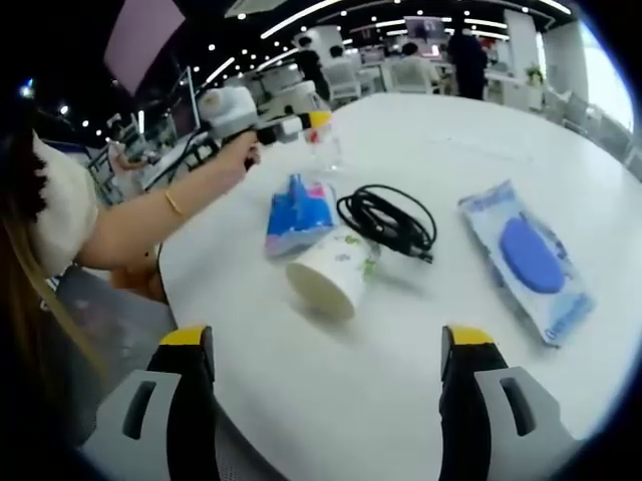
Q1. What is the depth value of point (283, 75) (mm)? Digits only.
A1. 3759

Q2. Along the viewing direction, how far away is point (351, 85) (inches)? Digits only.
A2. 90.3

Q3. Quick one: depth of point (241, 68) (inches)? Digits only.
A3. 140.4

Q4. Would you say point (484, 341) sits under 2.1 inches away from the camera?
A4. Nope

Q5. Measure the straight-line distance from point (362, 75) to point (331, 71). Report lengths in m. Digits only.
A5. 0.678

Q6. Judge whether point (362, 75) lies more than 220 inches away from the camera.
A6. Nope

